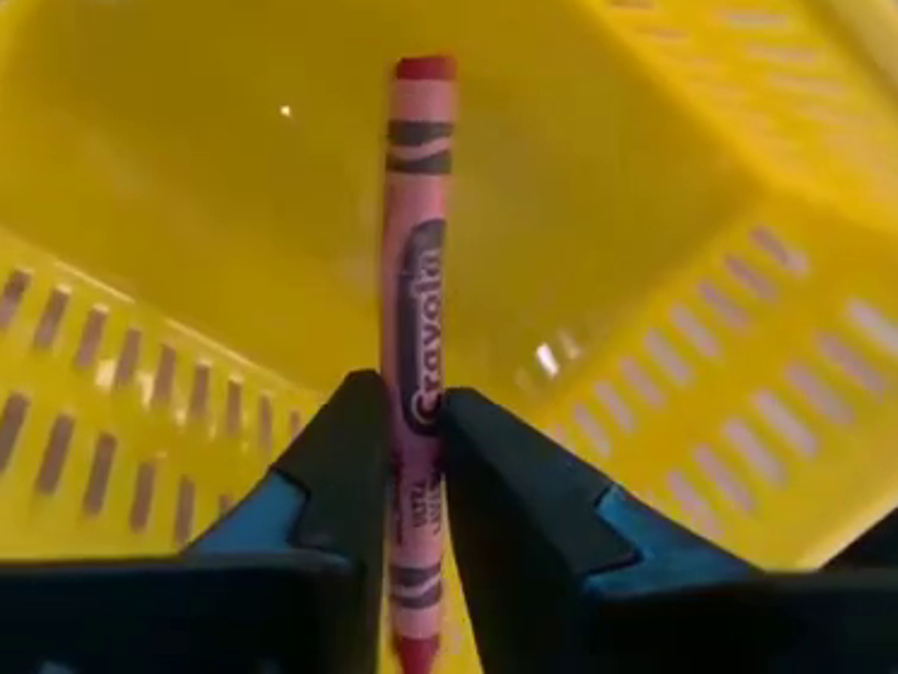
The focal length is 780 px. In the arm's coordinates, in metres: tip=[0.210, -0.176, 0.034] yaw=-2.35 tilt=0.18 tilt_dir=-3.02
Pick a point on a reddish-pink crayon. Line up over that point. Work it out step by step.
Reddish-pink crayon: at (415, 328)
Going straight down, the gripper lands at: (383, 274)
Gap right in the image ~ -0.005 m (measured parallel to the ground, though from here the point appears right of the landing spot)
Gap up in the image ~ 0.016 m (measured parallel to the ground, though from here the point appears below the landing spot)
Image right, in the arm's axes = (cos(yaw), sin(yaw)) = (cos(-2.35), sin(-2.35)) = (-0.703, -0.711)
Image up, in the arm's axes = (-sin(yaw), cos(yaw)) = (0.711, -0.703)
Move = gap right * image right + gap up * image up = -0.005 * (-0.703, -0.711) + 0.016 * (0.711, -0.703) = (0.015, -0.008) m
New position = tip + move = (0.210, -0.176) + (0.015, -0.008) = (0.225, -0.184) m
Length of the move = sqrt(0.015**2 + (-0.008)**2) = 0.017 m
Lined up before the move (within 0.02 m)? 0.017 < 0.02, so yes
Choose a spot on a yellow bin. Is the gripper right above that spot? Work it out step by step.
Yellow bin: at (56, 208)
Going straight down, the gripper lands at: (383, 274)
Gap right in the image ~ -0.056 m
Gap up in the image ~ 0.017 m
Image right, in the arm's axes = (cos(yaw), sin(yaw)) = (cos(-2.35), sin(-2.35)) = (-0.703, -0.711)
Image up, in the arm's axes = (-sin(yaw), cos(yaw)) = (0.711, -0.703)
Move = gap right * image right + gap up * image up = -0.056 * (-0.703, -0.711) + 0.017 * (0.711, -0.703) = (0.051, 0.028) m
New position = tip + move = (0.210, -0.176) + (0.051, 0.028) = (0.261, -0.148) m
Length of the move = sqrt(0.051**2 + 0.028**2) = 0.058 m
Lined up (within 0.02 m)? 0.058 >= 0.02, so no
